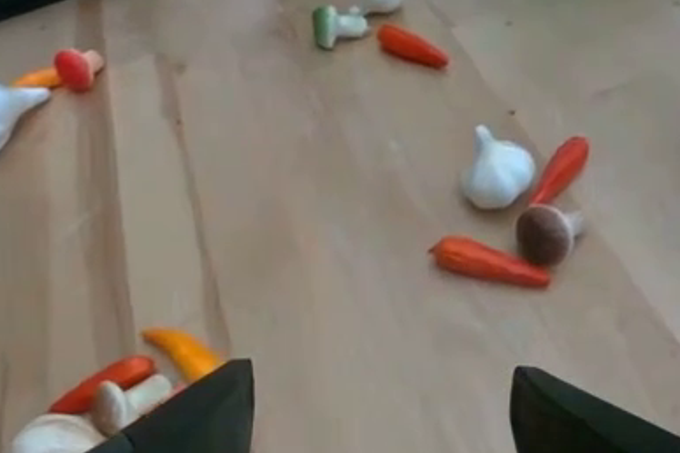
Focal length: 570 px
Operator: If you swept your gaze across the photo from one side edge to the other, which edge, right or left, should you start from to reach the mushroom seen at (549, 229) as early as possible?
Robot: right
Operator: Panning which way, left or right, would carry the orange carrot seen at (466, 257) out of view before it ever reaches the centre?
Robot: left
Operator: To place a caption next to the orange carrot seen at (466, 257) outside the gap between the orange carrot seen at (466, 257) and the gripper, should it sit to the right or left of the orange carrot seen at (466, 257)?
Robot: right
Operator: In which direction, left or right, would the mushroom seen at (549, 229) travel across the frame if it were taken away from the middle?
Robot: right
